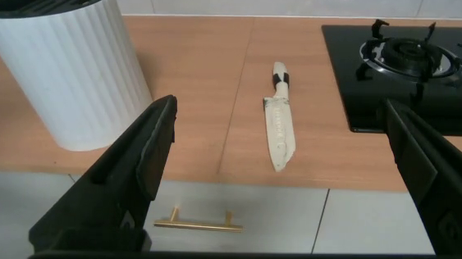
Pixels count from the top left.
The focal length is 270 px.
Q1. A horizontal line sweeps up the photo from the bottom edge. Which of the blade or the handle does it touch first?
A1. the blade

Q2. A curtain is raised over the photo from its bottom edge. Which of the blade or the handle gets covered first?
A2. the blade

